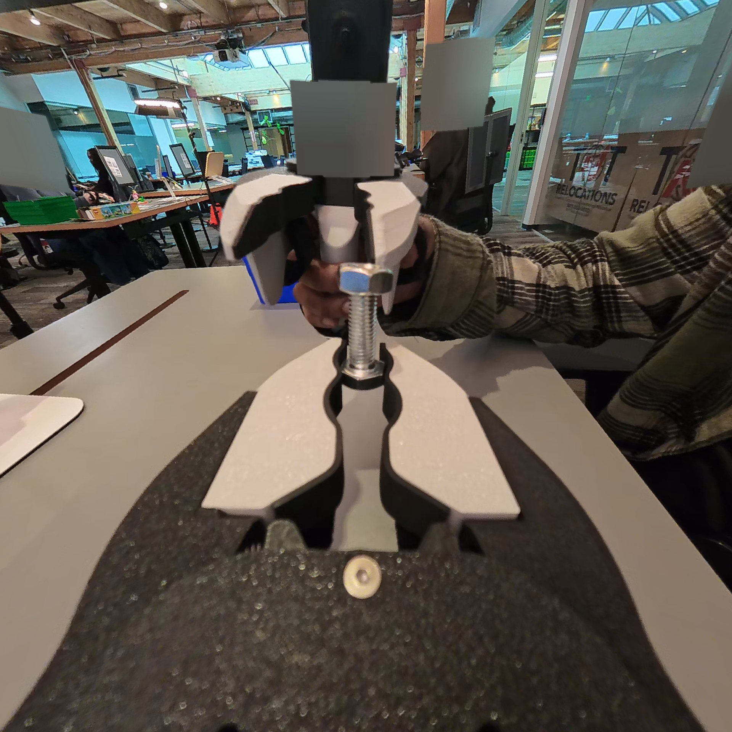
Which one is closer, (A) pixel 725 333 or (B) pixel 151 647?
(B) pixel 151 647

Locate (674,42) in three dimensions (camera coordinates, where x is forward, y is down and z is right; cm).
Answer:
(245.8, -259.0, 246.7)

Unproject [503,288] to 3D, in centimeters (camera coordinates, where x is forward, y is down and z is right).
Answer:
(29.8, -7.5, 13.4)

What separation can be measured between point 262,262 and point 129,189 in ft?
12.713

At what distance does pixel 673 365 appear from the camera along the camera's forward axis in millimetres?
269

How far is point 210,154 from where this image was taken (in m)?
3.066

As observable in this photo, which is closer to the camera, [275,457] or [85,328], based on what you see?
[275,457]

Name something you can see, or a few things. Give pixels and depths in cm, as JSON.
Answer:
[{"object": "white mat", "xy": [28, 424], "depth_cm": 30.9}, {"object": "hex nut", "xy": [366, 277], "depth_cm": 9.2}, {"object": "plaid sleeve", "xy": [574, 285], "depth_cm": 31.1}, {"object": "dark strip", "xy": [114, 340], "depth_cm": 45.8}, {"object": "silver bolt", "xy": [361, 333], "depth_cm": 10.6}]

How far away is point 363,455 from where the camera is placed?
25.5 centimetres

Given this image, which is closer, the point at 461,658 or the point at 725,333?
the point at 461,658

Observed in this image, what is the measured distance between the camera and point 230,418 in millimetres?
84

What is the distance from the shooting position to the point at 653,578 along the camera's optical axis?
17.2cm

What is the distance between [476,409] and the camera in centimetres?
9.0

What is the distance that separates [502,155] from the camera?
1.561 metres

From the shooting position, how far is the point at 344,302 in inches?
8.38

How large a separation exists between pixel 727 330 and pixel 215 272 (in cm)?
81.0

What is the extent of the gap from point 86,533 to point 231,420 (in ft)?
0.756

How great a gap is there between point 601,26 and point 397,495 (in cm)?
478.5
